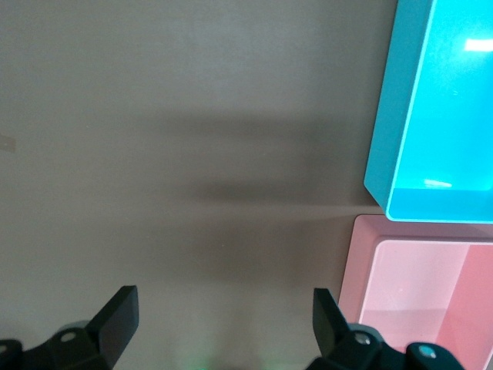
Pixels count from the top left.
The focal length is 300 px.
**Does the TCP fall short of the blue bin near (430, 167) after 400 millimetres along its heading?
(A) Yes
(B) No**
(B)

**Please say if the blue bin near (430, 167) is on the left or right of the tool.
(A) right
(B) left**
(A)

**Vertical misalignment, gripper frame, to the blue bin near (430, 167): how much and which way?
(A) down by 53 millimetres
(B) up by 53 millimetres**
(B)

